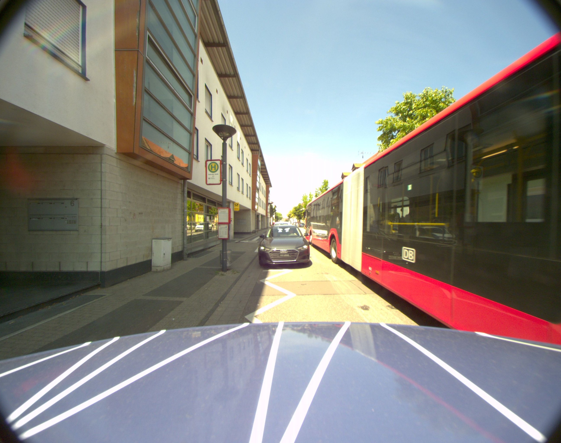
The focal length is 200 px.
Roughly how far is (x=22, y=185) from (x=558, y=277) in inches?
321

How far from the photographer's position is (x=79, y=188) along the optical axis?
4.27 metres

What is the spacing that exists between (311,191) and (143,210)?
137 feet

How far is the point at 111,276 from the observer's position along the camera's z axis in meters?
4.54

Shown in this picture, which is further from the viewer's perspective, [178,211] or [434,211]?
[178,211]

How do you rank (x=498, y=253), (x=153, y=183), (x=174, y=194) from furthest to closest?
(x=174, y=194) → (x=153, y=183) → (x=498, y=253)

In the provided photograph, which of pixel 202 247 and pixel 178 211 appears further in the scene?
pixel 202 247

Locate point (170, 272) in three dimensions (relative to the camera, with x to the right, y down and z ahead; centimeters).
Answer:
(-365, 158, 645)

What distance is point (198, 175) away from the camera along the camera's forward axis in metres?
9.22

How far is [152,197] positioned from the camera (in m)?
5.95

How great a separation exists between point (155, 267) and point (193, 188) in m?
4.22

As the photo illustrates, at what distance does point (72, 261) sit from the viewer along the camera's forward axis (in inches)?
169

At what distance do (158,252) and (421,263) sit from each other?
6374 millimetres

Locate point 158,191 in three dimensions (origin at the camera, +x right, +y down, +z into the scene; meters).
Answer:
(-3.90, -1.00, 6.25)

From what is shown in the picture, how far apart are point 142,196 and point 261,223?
127ft

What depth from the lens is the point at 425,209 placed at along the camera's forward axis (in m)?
5.65

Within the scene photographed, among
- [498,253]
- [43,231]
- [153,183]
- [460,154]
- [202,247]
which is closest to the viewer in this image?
[498,253]

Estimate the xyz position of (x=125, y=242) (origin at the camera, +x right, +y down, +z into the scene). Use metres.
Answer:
(-3.91, 0.47, 4.93)

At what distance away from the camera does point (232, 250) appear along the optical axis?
1128cm

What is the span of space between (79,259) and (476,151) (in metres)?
7.01

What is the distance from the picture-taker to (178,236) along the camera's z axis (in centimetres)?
747

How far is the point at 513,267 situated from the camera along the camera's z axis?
1624 millimetres

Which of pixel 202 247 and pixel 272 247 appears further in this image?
pixel 202 247
